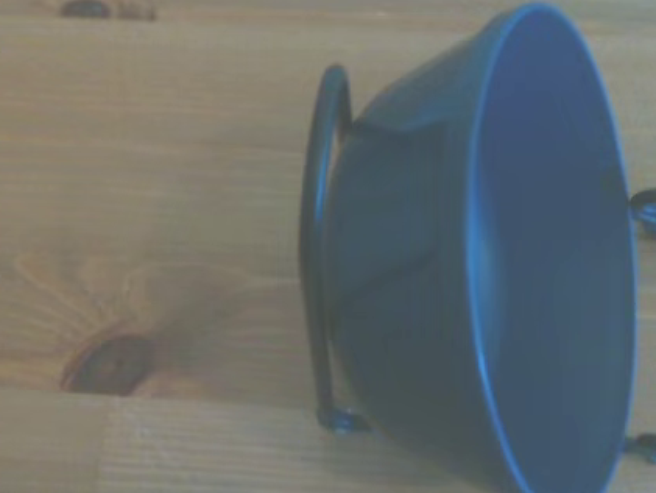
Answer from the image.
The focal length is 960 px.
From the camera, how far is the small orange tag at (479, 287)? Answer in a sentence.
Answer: I can't find the small orange tag in this picture.
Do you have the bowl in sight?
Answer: Yes
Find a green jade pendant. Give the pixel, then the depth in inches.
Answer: I can't tell, because I don't see any green jade pendant.
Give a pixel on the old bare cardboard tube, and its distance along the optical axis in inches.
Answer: I'd need a view that shows the old bare cardboard tube, and this one doesn't.
